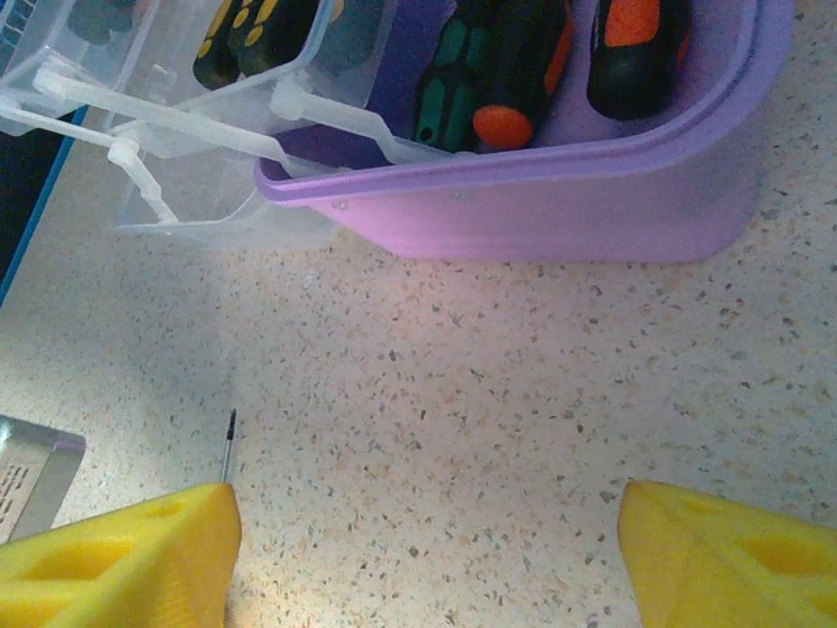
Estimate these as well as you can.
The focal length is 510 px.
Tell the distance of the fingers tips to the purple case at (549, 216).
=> 8.2 centimetres.
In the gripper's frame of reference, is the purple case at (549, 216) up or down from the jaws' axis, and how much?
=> 3.7 centimetres up.
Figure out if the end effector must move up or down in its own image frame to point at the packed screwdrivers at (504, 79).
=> Up.
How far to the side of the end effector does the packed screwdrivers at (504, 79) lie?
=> 2.8 centimetres to the right.
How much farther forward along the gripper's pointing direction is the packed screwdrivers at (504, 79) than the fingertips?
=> 13.4 centimetres.
